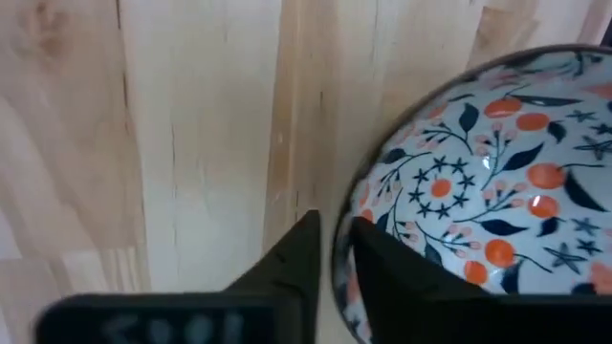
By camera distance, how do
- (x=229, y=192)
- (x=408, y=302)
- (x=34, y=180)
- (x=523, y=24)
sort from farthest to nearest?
(x=523, y=24) > (x=229, y=192) > (x=34, y=180) > (x=408, y=302)

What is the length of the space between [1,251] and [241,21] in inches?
4.66

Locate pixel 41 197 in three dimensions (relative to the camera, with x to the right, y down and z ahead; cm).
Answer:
(-9.3, 0.8, 10.7)

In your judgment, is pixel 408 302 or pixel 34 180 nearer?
pixel 408 302

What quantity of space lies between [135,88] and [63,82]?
0.81 inches

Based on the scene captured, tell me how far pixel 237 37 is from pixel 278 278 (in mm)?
96

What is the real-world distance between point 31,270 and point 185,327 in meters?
0.118

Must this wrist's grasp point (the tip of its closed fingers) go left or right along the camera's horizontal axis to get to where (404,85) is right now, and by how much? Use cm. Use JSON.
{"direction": "right", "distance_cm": 4.1}

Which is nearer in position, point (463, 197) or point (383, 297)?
point (383, 297)

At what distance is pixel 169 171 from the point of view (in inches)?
4.88

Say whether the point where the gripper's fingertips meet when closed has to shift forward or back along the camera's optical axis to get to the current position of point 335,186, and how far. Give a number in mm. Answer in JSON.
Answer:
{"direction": "forward", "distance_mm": 55}

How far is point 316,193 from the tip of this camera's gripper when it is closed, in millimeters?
53

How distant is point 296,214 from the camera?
0.523 ft

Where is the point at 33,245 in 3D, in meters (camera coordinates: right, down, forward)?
(-0.099, 0.026, 0.110)

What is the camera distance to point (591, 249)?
5.13 inches

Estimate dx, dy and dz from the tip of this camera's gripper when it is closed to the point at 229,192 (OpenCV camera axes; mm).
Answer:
(-46, -11, 29)

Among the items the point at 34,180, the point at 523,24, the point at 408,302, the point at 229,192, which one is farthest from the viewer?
the point at 523,24

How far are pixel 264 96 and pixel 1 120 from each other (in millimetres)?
87

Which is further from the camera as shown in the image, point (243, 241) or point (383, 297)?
point (243, 241)

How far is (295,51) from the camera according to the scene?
131 millimetres

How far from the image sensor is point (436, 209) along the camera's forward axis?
14.0 cm

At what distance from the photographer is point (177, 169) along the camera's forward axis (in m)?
0.125

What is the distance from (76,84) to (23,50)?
0.049 feet

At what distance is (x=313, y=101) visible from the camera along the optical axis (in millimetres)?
143

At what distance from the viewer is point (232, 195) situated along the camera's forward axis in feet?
0.459

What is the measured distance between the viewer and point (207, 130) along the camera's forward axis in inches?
4.95

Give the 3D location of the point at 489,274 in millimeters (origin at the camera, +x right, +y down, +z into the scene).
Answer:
(84, 47, 143)
